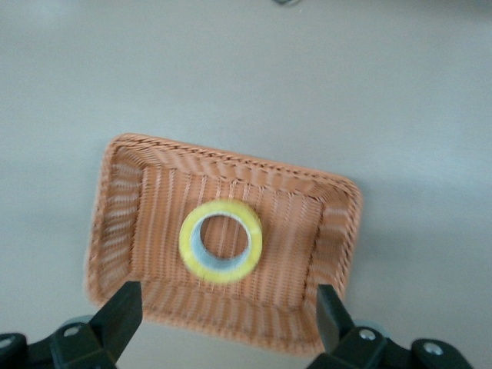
Prompt: Is the arm less likely to bump nearby things while moving the tape than while moving the basket at [154, 180]?
Response: Yes

Prompt: Suppose the basket at [154, 180] exactly fills one box and the tape exactly fills another. Which box holds the basket at [154, 180], the bigger box or the smaller box?
Response: The bigger box

